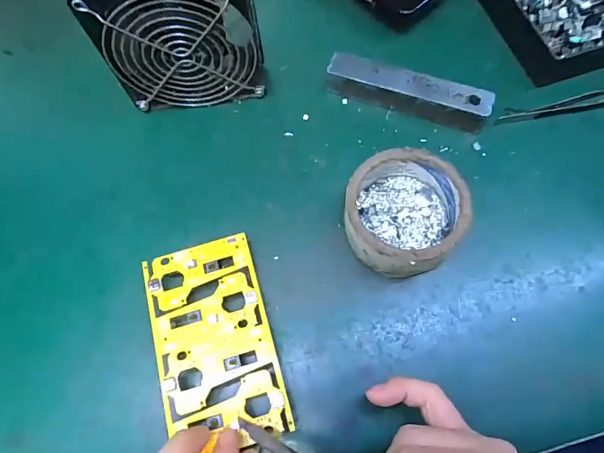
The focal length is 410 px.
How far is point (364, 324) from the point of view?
0.300 m

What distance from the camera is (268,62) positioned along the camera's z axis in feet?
1.264

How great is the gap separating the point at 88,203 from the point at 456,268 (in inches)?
12.01

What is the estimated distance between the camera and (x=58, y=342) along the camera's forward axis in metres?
0.305

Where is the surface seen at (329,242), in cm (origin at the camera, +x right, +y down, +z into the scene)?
(2.1, 1.3, 32.1)

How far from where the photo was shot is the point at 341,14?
1.325ft

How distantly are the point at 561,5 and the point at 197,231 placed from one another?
0.379m

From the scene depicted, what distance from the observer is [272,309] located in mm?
307

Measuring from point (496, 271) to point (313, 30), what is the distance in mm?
278

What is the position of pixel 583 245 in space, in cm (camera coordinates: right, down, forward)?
(21.4, 1.5, 31.0)

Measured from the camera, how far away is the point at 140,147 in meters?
0.366

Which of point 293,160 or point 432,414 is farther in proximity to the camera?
point 293,160

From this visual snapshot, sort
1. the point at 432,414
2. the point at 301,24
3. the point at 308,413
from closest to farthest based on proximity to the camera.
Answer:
the point at 432,414
the point at 308,413
the point at 301,24

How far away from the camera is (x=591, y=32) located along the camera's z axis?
354mm

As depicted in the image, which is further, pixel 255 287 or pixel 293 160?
pixel 293 160

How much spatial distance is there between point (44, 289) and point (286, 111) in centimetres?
24.7

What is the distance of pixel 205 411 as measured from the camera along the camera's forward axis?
0.266 metres

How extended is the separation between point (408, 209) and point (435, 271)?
51 mm

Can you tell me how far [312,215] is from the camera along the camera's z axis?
33.0 cm

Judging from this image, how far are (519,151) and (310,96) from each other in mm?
185

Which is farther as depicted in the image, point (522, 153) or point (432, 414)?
point (522, 153)

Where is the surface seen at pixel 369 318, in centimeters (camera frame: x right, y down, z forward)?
(5.0, 6.8, 30.1)

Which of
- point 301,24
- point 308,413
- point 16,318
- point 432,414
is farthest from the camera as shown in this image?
point 301,24
